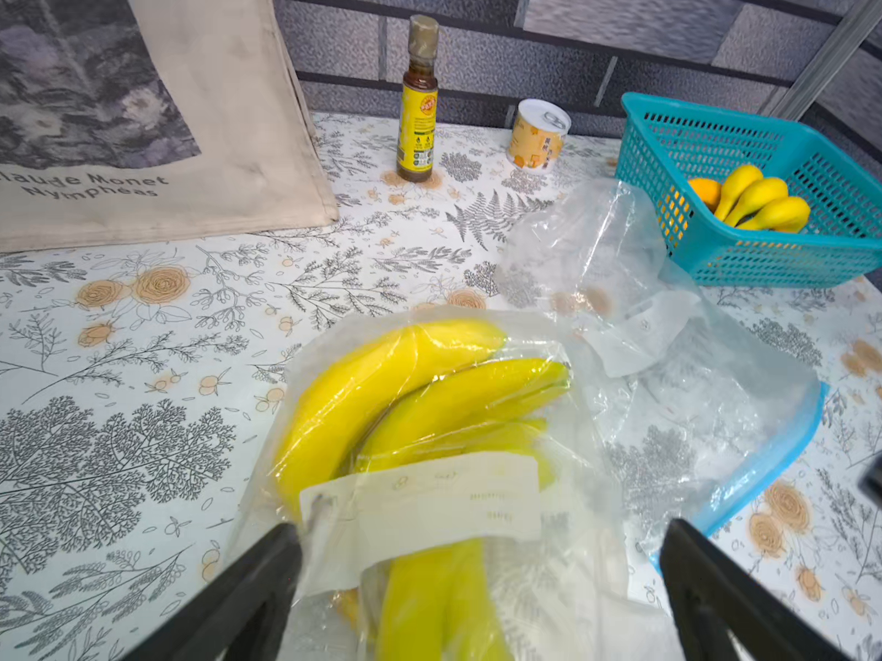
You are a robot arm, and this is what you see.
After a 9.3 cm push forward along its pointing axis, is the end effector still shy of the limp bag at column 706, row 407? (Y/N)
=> Y.
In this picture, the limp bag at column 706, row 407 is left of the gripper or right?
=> Right.
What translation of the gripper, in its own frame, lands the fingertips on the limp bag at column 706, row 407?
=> Right: 22.5 cm / down: 14.0 cm / forward: 22.8 cm.
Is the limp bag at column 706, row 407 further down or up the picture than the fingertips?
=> Up.
